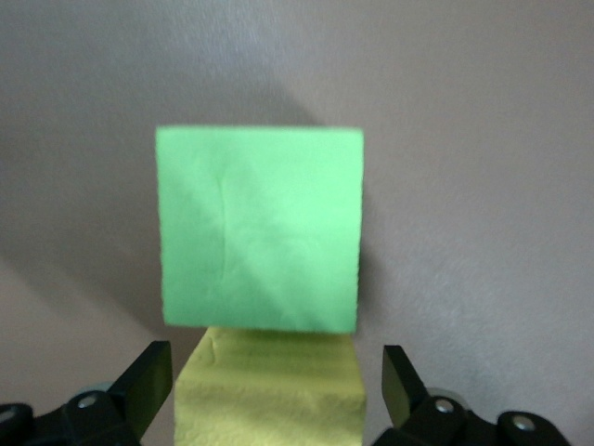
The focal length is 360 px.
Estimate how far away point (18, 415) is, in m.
0.097
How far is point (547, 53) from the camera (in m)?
0.153
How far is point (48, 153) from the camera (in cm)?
16.1
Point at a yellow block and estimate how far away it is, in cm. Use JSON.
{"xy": [269, 395], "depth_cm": 10.7}
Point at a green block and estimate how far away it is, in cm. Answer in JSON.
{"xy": [260, 229], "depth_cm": 10.3}
